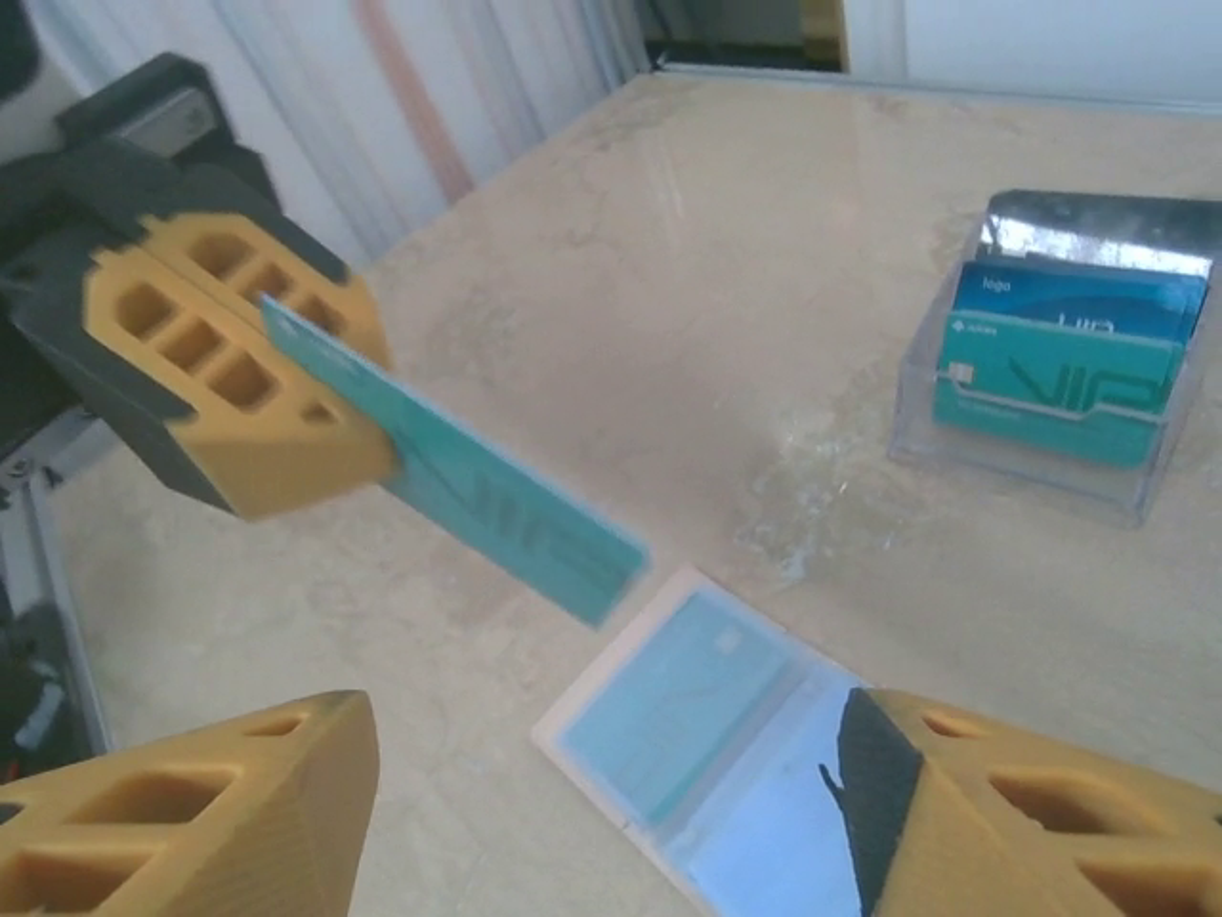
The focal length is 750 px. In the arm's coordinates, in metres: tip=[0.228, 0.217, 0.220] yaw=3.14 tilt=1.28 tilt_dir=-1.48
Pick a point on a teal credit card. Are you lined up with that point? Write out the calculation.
Teal credit card: at (489, 501)
Where the gripper would land if lowered straight down: below the image
Offset right in the image ≈ -0.029 m
Offset up in the image ≈ 0.056 m
Image right, in the arm's axes = (cos(yaw), sin(yaw)) = (cos(3.14), sin(3.14)) = (-1.000, 0.002)
Image up, in the arm's axes = (-sin(yaw), cos(yaw)) = (-0.002, -1.000)
Move = offset right × image right + offset up × image up = -0.029 × (-1.000, 0.002) + 0.056 × (-0.002, -1.000) = (0.029, -0.056) m
New position = tip + move = (0.228, 0.217) + (0.029, -0.056) = (0.257, 0.161) m
Length of the move = √(0.029² + (-0.056)²) = 0.063 m
Lined up (within 0.02 m)? 0.063 ≥ 0.02, so no
